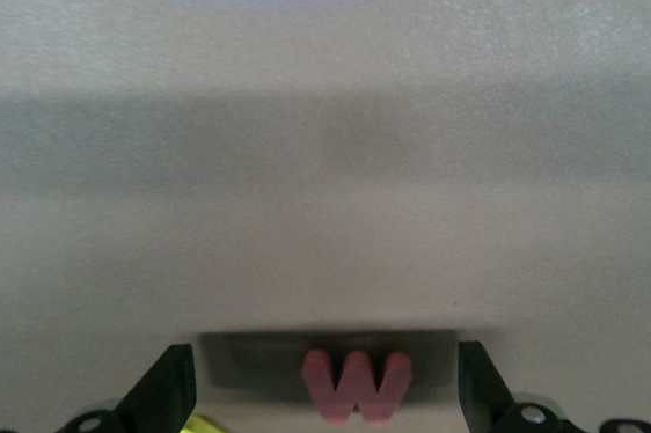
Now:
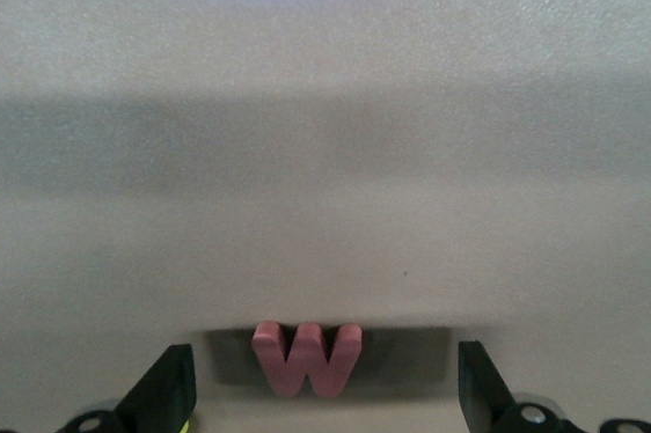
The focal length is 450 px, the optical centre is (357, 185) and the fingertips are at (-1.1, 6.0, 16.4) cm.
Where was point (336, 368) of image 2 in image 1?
[348, 377]
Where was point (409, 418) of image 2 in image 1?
[414, 423]
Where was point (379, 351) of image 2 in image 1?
[383, 355]
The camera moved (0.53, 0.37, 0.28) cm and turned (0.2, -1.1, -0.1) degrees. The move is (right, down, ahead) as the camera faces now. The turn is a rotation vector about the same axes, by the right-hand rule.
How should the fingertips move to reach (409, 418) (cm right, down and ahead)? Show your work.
Same point in image 1: (414, 423)
Lens distortion: small
Corrected for the turn = (414, 423) rotated by (-0.2, 1.1, 0.1) degrees = (422, 426)
Disparity in x = 422 − 409 = 13 px
Pixels from centre = 422 − 357 = 65 px
Depth = (focal length × move right − pixels from centre × move ahead) ÷ disparity = (450 × 0.53 − 65 × 0.28) ÷ 13 = (238.5 − 18.2) ÷ 13 = 220.3 ÷ 13 = 16.9 cm
Right of the camera = (x − centre x) × depth ÷ focal length = (409 − 357) × 16.9 ÷ 450 = 2.0 cm
Down from the camera = (y − centre y) × depth ÷ focal length = (418 − 185) × 16.9 ÷ 450 = 8.8 cm
From the fingertips = (right, down, depth) − fingertips = (2.0, 8.8, 16.9) − (-1.1, 6.0, 16.4) = (3.1, 2.8, 0.5) cm
Between the fingers? no
